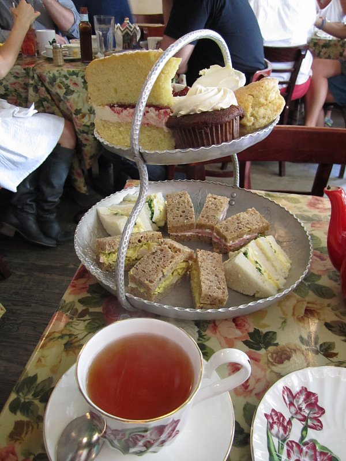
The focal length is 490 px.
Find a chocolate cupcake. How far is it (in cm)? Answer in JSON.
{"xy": [205, 117], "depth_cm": 54.2}
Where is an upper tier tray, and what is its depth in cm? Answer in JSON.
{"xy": [193, 153], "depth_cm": 49.7}
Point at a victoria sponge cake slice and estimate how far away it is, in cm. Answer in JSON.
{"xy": [124, 97], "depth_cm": 55.4}
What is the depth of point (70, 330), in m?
0.556
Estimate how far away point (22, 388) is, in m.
0.495
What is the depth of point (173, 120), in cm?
54.1
